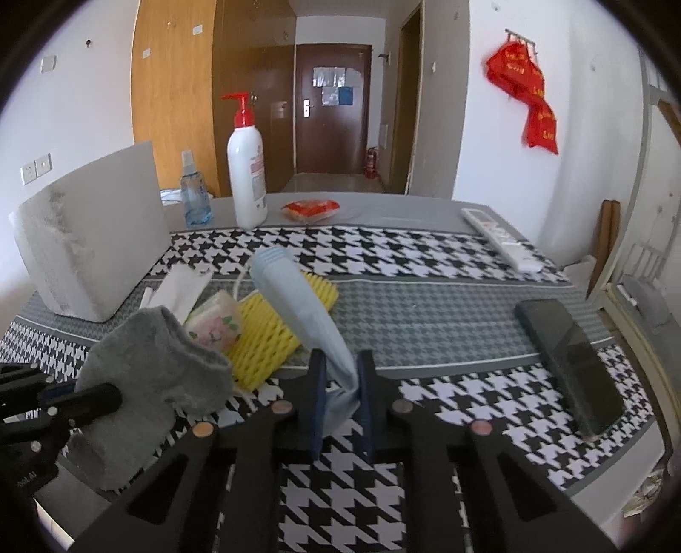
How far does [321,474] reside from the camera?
120 mm

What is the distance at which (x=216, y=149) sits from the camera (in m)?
1.163

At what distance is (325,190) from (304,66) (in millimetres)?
1946

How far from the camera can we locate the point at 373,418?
7.6cm

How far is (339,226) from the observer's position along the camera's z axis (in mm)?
365

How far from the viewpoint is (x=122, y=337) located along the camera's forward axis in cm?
10.8

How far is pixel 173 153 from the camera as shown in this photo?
112.6 cm

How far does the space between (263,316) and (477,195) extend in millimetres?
1383

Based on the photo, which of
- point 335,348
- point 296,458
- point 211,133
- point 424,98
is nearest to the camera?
point 296,458

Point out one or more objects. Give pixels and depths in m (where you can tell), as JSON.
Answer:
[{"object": "yellow foam net", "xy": [272, 331]}, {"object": "white pump bottle", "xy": [247, 169], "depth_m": 0.304}, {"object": "black phone", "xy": [570, 356]}, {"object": "floral tissue pack", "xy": [214, 326], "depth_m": 0.154}, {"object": "blue spray bottle", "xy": [194, 196], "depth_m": 0.350}, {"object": "light blue face mask", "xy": [297, 297], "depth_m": 0.126}]

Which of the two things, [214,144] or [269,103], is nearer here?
[214,144]

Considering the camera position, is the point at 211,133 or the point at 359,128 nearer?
the point at 211,133

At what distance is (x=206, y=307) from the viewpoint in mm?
156

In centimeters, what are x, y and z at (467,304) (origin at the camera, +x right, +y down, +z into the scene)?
(12.7, 1.5, 24.0)

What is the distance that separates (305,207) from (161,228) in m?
0.213

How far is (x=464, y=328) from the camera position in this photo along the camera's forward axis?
0.702ft

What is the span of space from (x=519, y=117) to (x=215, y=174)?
1687mm

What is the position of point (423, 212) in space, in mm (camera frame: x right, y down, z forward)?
(145, -134, 427)
